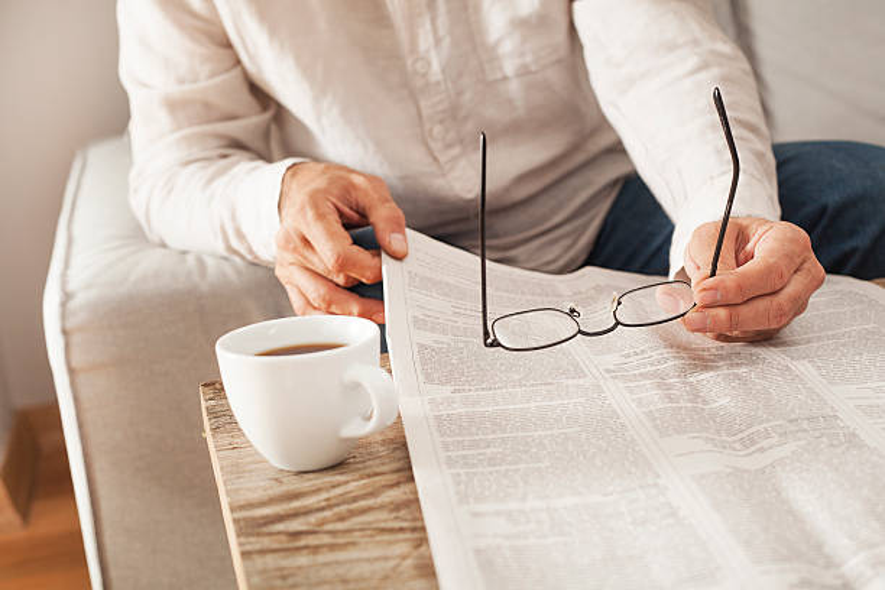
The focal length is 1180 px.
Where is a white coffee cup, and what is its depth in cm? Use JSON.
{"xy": [307, 388], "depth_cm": 60.6}
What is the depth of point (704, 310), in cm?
73.3
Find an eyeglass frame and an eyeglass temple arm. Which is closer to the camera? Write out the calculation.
Eyeglass frame: at (618, 301), depth ≈ 76.3 cm
Eyeglass temple arm: at (483, 243), depth ≈ 67.5 cm
Compare the depths: 67.5 < 76.3
Closer: eyeglass temple arm
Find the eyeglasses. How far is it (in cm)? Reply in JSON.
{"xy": [623, 305], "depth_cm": 78.7}
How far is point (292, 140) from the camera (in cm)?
109.1
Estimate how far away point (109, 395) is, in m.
0.975
